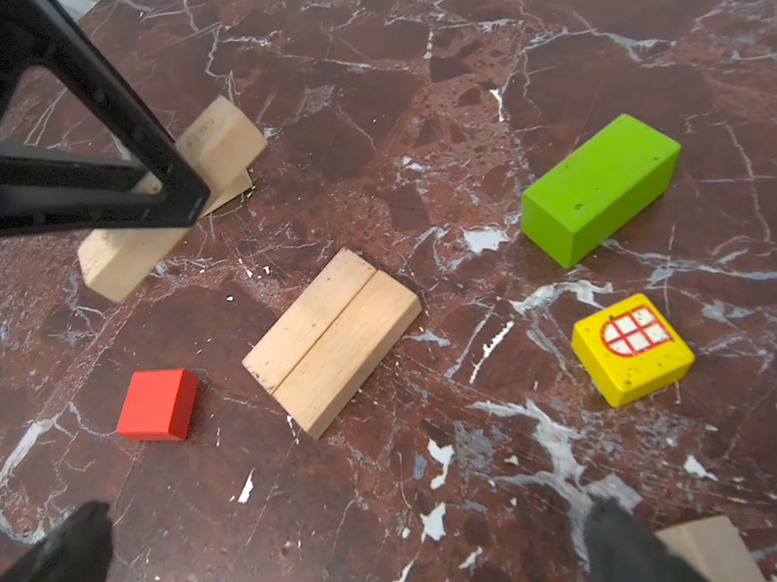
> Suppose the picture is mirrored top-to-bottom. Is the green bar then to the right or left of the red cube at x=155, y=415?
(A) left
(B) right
B
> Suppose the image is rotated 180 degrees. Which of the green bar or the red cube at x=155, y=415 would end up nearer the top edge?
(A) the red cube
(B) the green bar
A
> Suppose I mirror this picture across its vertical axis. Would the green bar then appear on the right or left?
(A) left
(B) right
A
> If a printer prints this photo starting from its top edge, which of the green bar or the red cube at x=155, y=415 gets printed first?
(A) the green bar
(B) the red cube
A
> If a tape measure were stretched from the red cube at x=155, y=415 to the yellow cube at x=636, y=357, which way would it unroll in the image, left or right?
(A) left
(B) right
B
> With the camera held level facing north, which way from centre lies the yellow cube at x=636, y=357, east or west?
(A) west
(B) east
B
